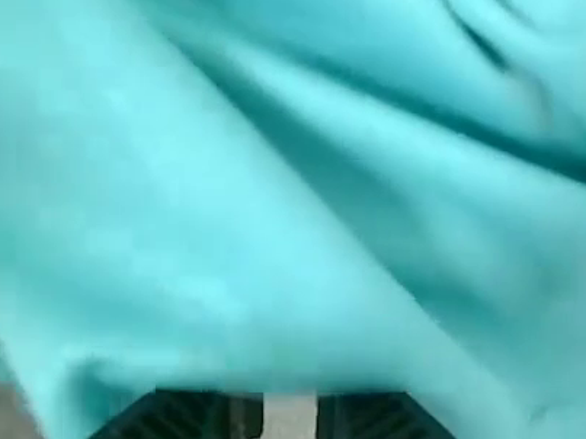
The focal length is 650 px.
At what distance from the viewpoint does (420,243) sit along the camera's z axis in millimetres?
139

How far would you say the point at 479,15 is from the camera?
0.405 feet

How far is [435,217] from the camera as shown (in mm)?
136

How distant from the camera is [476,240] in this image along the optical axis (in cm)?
13.7

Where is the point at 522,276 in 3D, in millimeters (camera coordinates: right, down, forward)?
(50, 12, 140)

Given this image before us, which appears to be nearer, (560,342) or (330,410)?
(330,410)

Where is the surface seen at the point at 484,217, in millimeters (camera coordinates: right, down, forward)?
(39, 0, 134)

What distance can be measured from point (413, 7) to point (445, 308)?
6.4cm

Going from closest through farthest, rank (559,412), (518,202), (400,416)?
(400,416) → (518,202) → (559,412)

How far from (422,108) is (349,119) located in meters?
0.016

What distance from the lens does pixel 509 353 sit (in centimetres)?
14.9

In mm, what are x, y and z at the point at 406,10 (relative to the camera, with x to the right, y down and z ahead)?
(21, -38, 123)

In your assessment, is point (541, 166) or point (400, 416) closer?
point (400, 416)

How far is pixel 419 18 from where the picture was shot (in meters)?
0.123

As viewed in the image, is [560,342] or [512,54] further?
[560,342]

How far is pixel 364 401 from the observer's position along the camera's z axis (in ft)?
0.368

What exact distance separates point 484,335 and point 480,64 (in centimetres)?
6.0

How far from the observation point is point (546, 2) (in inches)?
4.75

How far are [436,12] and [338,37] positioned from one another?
19 mm

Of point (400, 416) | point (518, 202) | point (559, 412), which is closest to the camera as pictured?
point (400, 416)

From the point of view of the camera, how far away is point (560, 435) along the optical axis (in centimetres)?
15.7
